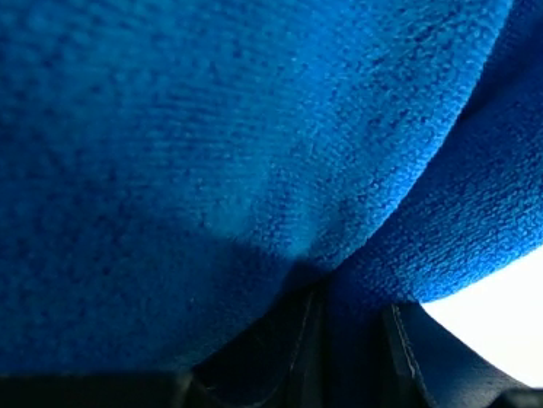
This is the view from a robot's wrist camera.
**Question:** Tell me which of the spot at 489,193 and the spot at 13,351 sits nearer to the lens. Tell me briefly.
**Answer:** I'd say the spot at 13,351.

**Question:** Need to know the nearer one: the spot at 302,316 or the spot at 402,394. Tell me briefly.
**Answer:** the spot at 402,394

**Question:** What distance separates the spot at 489,193 from the spot at 86,305? Tell me briefly.
**Answer:** It's about 7.5 centimeters.

